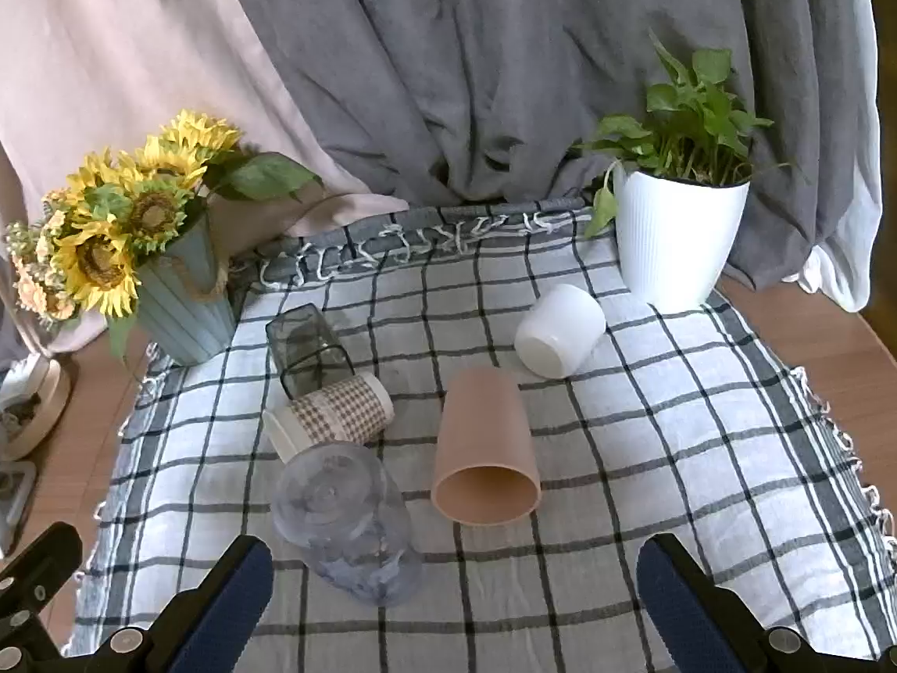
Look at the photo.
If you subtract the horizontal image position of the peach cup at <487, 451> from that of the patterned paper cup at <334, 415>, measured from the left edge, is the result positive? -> no
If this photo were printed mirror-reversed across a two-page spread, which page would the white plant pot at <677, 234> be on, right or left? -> left
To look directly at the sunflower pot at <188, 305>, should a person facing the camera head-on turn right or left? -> right
